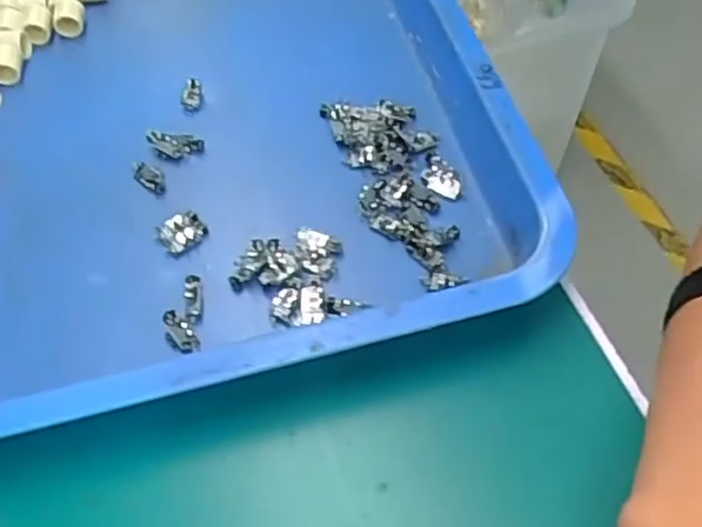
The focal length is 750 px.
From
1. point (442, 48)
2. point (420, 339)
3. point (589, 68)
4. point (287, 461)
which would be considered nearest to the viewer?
point (420, 339)

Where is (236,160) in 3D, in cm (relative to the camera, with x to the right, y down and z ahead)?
(-6.7, -6.1, 44.5)

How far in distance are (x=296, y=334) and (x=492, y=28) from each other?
3.405 ft

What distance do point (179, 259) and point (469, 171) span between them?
0.17 m

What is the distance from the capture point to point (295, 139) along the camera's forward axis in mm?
451

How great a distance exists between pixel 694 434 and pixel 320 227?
0.691 ft

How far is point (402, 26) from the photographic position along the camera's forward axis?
0.51 metres

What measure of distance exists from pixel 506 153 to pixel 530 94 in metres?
0.99

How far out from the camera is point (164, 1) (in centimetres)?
56.0

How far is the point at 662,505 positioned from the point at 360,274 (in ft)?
0.60

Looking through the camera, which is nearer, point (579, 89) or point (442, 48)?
point (442, 48)

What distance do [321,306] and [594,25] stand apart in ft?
3.05

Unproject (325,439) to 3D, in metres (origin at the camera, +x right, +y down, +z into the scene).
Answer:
(-0.013, 0.090, 0.385)

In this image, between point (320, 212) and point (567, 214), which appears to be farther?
point (320, 212)

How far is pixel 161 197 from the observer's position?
1.417 feet

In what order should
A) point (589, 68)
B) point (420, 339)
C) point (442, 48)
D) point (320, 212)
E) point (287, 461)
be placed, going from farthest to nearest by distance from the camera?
point (589, 68) → point (442, 48) → point (320, 212) → point (287, 461) → point (420, 339)

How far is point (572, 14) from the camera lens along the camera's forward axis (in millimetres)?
1181

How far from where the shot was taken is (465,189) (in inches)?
16.79

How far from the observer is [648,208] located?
54.32 inches

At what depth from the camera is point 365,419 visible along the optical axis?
1.269 ft

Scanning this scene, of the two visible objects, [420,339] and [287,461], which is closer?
[420,339]

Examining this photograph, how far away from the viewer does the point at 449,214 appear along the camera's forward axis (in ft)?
1.37

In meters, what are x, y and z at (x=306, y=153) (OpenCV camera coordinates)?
(-0.026, -0.065, 0.445)
